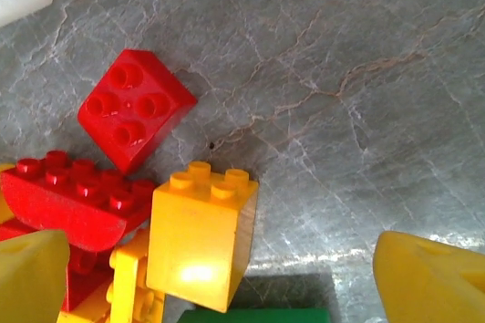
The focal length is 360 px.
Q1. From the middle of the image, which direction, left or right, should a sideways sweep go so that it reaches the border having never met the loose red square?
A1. right

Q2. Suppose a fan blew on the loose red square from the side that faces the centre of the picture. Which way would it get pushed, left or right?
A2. left

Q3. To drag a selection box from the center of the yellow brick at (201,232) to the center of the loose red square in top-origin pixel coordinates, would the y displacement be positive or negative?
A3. negative

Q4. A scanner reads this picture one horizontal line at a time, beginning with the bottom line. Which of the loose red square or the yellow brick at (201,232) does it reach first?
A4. the yellow brick

